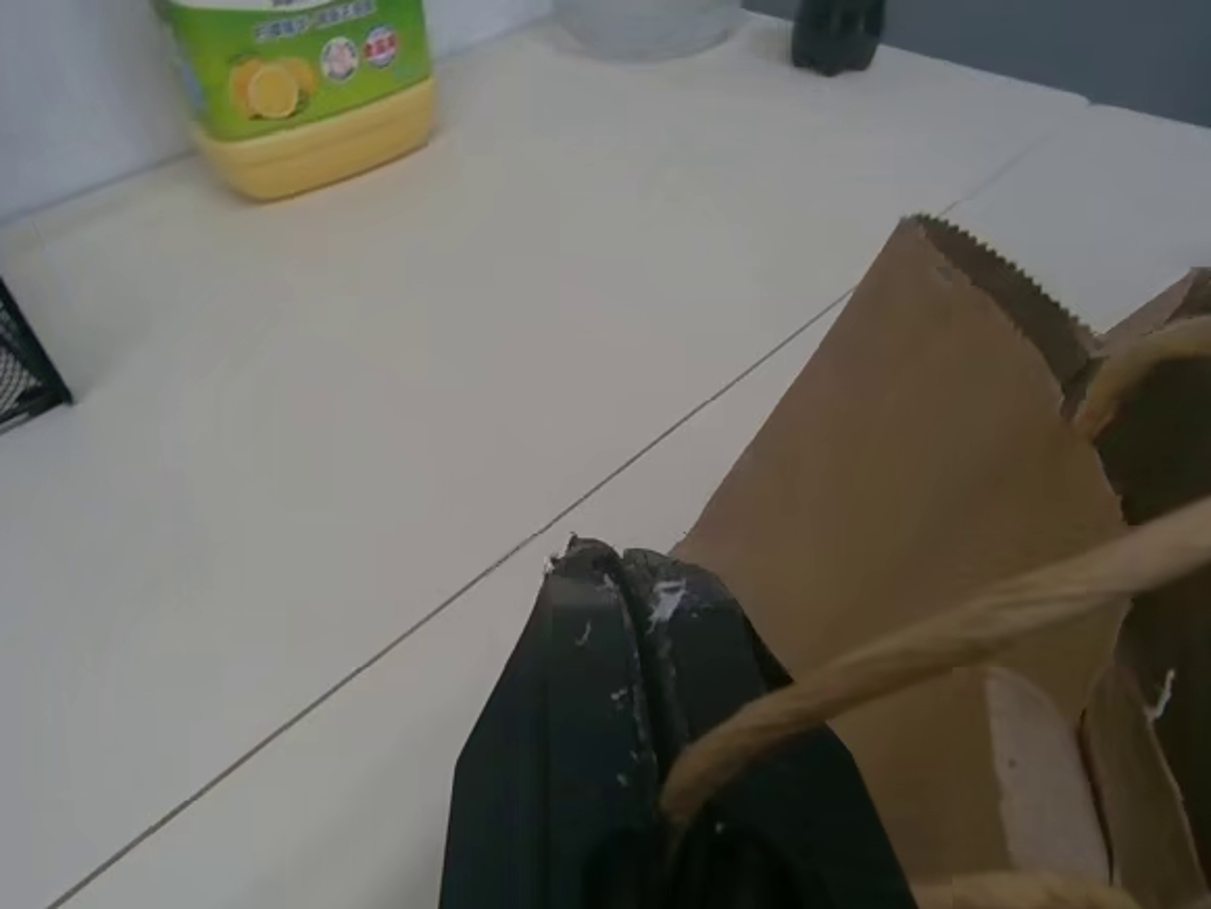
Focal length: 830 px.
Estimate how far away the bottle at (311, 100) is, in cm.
50.4
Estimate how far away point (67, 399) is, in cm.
38.0
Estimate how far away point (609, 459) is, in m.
0.34
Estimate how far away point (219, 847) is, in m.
0.24
